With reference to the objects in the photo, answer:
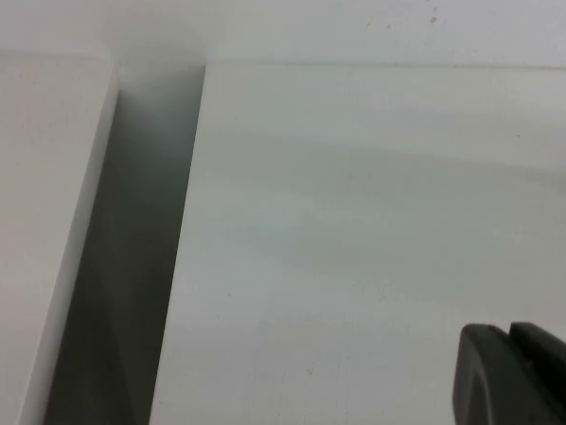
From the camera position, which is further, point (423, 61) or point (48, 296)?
point (423, 61)

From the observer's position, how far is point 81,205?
41.2cm

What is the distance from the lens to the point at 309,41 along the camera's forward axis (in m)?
0.54

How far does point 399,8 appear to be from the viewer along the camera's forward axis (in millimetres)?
528

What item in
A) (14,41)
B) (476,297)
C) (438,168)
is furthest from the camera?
(14,41)

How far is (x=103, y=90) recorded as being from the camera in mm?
517

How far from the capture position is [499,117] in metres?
0.50

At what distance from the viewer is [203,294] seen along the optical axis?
1.153 ft

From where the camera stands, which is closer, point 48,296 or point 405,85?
point 48,296

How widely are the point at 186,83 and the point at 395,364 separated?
1.153 feet

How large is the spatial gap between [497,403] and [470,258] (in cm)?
29.8

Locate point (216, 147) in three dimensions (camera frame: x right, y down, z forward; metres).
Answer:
(-0.053, -0.052, 0.452)

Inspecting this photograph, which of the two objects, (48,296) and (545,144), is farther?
(545,144)

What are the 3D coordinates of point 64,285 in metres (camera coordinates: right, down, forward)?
(-0.139, 0.047, 0.365)

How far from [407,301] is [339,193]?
0.10 meters

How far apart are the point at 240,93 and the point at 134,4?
0.12m

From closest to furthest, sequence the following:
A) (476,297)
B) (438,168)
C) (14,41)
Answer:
1. (476,297)
2. (438,168)
3. (14,41)

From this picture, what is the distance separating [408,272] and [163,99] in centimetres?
32.0

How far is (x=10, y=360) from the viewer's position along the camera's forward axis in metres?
0.31

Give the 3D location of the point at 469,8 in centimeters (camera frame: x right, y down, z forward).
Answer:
(17.4, -18.9, 54.0)

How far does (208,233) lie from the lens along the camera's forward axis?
0.38 metres

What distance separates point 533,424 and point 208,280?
0.967 ft

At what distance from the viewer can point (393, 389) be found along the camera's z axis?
0.31 m
